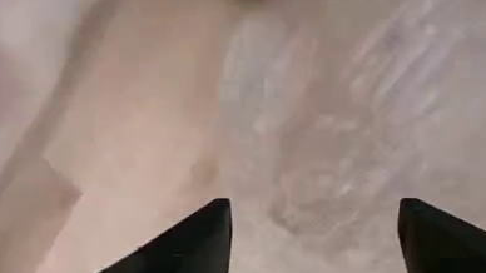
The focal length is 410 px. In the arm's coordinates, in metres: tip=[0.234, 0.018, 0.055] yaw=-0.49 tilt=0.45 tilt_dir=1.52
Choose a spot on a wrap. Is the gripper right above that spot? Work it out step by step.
Wrap: at (331, 168)
Spot straight below the gripper: (338, 199)
Error right in the picture ≈ -0.003 m
Error up in the picture ≈ 0.014 m
Picture right, in the arm's axes = (cos(yaw), sin(yaw)) = (cos(-0.49), sin(-0.49)) = (0.882, -0.471)
Picture up, in the arm's axes = (-sin(yaw), cos(yaw)) = (0.471, 0.882)
Move = error right × picture right + error up × picture up = -0.003 × (0.882, -0.471) + 0.014 × (0.471, 0.882) = (0.004, 0.014) m
New position = tip + move = (0.234, 0.018) + (0.004, 0.014) = (0.238, 0.032) m
Length of the move = √(0.004² + 0.014²) = 0.015 m
Lined up (within 0.02 m)? 0.015 < 0.02, so yes
